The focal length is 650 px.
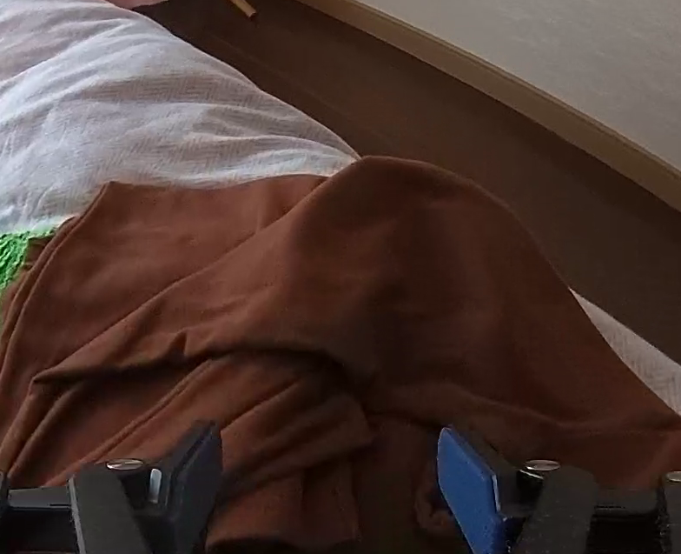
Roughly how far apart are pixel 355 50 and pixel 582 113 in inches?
23.68

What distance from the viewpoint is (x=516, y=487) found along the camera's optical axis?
0.320 ft

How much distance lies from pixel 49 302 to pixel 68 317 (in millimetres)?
18

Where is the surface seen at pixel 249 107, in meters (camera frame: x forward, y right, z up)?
(0.487, -0.070, 0.131)

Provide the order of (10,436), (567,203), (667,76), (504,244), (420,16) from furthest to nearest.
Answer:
(420,16) → (567,203) → (667,76) → (504,244) → (10,436)

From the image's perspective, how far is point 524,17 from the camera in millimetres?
1148

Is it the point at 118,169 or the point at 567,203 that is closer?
the point at 118,169

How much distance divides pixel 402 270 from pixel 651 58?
901mm

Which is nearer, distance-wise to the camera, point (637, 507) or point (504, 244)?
point (637, 507)

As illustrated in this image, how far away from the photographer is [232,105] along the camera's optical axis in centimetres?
48.5

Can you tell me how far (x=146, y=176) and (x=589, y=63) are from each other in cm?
93.9

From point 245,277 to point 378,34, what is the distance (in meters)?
1.365

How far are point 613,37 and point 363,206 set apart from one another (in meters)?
0.911

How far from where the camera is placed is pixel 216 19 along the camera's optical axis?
1.696m

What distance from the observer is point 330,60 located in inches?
59.15

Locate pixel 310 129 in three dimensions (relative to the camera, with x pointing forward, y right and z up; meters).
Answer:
(0.484, -0.022, 0.112)

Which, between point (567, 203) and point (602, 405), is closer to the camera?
point (602, 405)

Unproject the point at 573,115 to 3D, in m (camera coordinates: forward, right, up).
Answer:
(1.187, 0.455, 0.316)

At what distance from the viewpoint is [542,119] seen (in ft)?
4.138

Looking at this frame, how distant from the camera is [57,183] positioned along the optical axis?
43.5 cm

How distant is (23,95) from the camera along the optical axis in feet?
1.664

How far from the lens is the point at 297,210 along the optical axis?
0.320 metres

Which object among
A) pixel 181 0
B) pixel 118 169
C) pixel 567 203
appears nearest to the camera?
pixel 118 169
